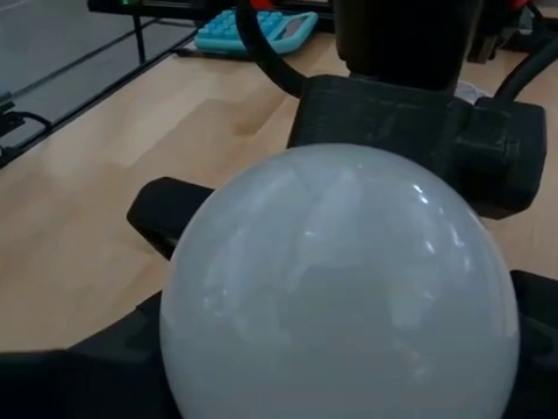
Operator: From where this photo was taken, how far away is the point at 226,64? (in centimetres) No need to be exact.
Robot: 50
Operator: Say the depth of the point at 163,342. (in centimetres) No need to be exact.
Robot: 7
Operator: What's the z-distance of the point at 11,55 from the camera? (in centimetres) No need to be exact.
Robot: 256
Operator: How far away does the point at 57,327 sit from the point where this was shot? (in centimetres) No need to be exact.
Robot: 23
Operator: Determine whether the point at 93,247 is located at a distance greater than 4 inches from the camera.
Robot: yes
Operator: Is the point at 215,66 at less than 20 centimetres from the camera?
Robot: no
